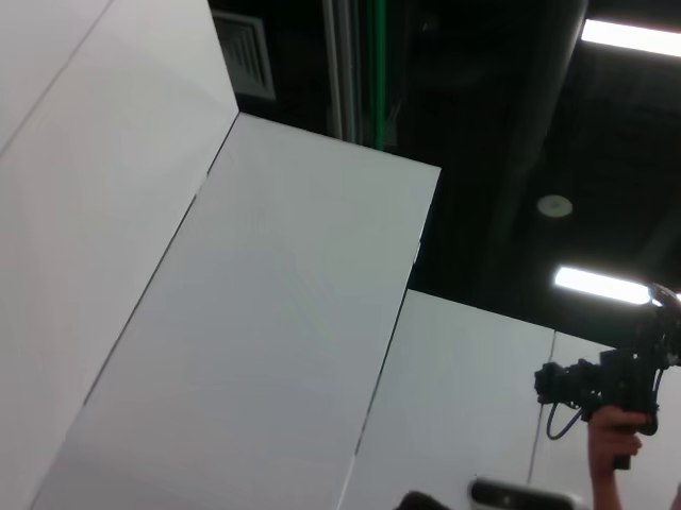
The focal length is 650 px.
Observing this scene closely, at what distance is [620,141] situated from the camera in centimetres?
324.8

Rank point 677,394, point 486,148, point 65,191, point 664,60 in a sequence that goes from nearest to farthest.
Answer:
point 65,191 < point 677,394 < point 664,60 < point 486,148

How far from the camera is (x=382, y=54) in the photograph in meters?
3.133

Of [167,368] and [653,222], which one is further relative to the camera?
[653,222]

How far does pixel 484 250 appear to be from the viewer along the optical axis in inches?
166.11

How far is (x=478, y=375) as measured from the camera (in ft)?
5.070

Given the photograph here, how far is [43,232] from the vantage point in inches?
29.89

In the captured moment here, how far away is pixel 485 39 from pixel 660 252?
166.7cm

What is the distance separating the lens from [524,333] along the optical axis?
1640mm

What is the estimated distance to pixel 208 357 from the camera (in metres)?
1.015

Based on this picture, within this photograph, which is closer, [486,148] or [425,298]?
[425,298]

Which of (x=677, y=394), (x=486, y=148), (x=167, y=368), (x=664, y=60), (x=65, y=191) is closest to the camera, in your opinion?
(x=65, y=191)

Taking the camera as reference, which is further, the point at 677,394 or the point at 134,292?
the point at 677,394

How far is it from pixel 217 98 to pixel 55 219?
0.443 metres

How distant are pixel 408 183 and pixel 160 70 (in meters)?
0.465

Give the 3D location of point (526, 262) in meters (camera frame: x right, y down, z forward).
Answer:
(1.234, 0.031, 4.167)

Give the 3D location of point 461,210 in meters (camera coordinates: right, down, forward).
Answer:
(0.792, -0.293, 4.015)

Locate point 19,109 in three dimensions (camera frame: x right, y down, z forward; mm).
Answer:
(-321, -152, 671)

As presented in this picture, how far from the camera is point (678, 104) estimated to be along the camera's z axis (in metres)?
2.979

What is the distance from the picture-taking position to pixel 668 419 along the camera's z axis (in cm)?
145.6

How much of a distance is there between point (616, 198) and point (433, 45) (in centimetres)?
131.7

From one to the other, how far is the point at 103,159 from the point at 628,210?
131.65 inches

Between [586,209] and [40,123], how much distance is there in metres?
3.448
